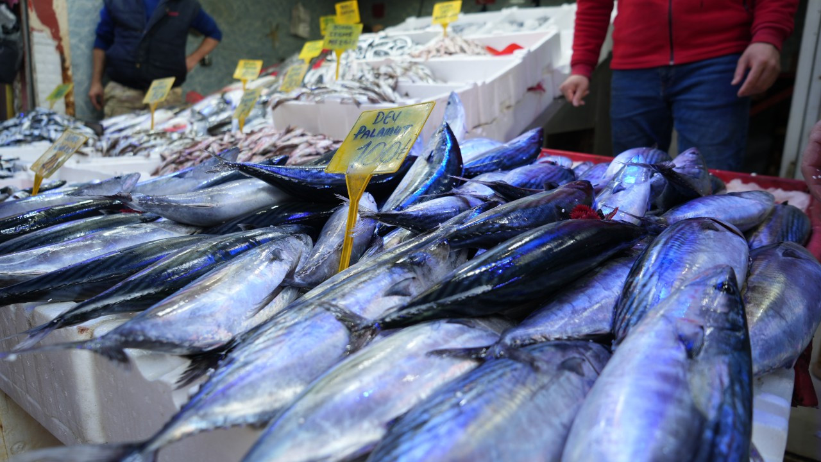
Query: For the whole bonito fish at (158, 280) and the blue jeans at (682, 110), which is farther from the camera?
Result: blue jeans
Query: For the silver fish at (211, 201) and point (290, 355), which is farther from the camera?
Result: silver fish at (211, 201)
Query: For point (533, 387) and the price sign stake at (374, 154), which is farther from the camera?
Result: price sign stake at (374, 154)
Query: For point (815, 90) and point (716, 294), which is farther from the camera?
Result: point (815, 90)
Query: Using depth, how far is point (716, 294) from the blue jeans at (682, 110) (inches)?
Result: 45.8
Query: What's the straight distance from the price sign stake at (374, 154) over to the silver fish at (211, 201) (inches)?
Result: 12.2
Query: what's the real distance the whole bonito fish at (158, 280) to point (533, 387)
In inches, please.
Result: 19.6
